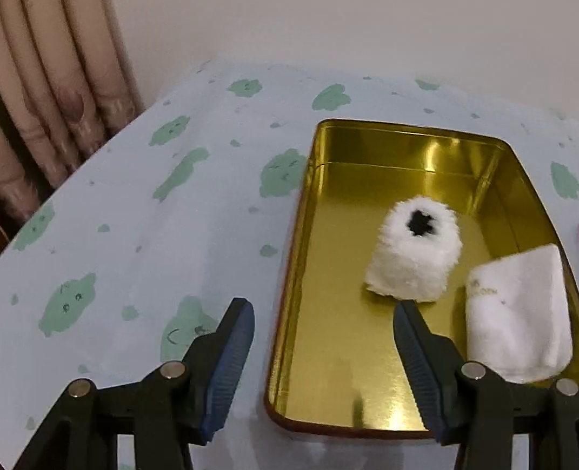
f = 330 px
The real-world distance between the gold tin at <328, 276> and point <341, 191> is approximately 8.7 cm.
The depth of the gold tin at <328, 276> exceeds that of the folded white cloth at <520, 311> by 7.0 cm.
The range from the camera to point <107, 116> is 62.7 cm.
